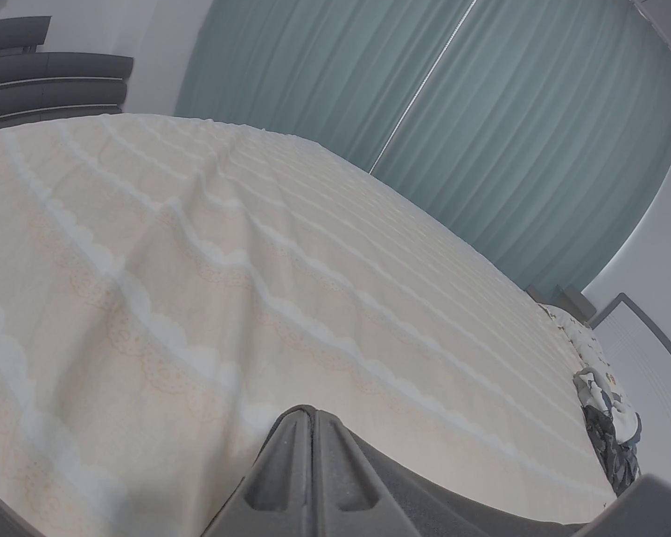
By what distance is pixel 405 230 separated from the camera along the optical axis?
0.552 meters

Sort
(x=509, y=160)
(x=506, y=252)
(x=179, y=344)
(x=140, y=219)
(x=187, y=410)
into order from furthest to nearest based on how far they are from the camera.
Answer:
(x=506, y=252) > (x=509, y=160) > (x=140, y=219) > (x=179, y=344) > (x=187, y=410)

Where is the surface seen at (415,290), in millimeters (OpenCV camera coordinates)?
(108, 29, 317)

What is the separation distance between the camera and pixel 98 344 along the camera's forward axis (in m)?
0.078

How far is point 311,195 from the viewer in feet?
1.336

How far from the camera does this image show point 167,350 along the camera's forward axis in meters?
0.101

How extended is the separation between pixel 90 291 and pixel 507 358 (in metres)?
0.487

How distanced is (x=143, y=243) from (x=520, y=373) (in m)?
0.483

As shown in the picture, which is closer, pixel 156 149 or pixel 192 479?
pixel 192 479

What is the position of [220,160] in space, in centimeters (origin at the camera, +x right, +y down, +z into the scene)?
(-17.2, -16.9, 33.2)

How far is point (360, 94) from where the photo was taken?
132.5 cm

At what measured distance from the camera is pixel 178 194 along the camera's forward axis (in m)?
0.191

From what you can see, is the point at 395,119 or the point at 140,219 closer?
the point at 140,219

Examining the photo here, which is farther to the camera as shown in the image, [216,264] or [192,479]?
[216,264]

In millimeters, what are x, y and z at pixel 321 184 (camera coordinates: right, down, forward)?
(-28, -177, 498)

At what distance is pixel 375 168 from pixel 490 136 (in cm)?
72.3

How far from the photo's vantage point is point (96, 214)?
0.446 ft

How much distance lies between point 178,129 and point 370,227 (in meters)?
0.418

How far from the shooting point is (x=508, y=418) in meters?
0.205

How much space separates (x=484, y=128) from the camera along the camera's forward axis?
121.6cm

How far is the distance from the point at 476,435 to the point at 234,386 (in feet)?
0.666

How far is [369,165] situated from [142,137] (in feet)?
4.434

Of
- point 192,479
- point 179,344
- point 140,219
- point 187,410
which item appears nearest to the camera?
point 192,479
